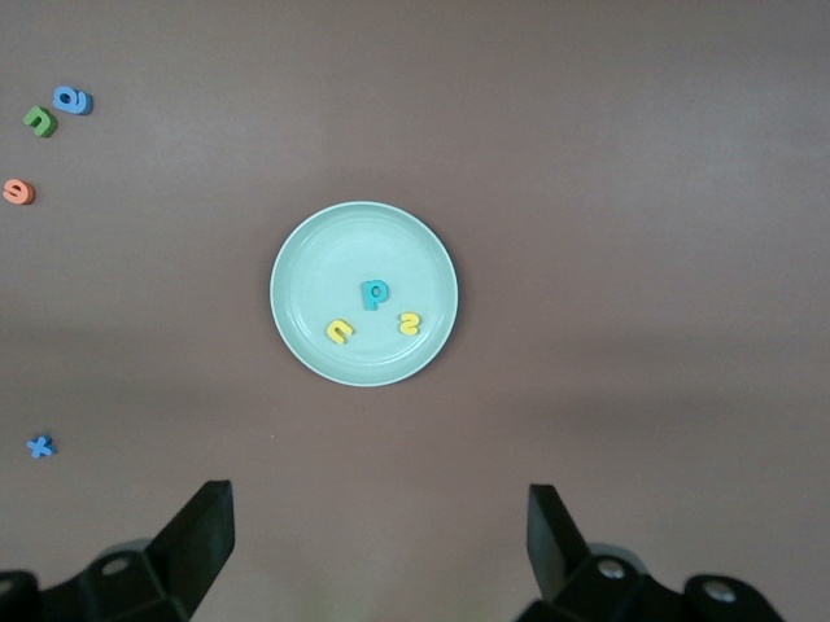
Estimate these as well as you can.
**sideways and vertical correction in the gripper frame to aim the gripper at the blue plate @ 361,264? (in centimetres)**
Left by 4.7 cm / up by 6.7 cm.

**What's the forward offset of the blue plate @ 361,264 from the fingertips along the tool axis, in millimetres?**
About 392 mm.

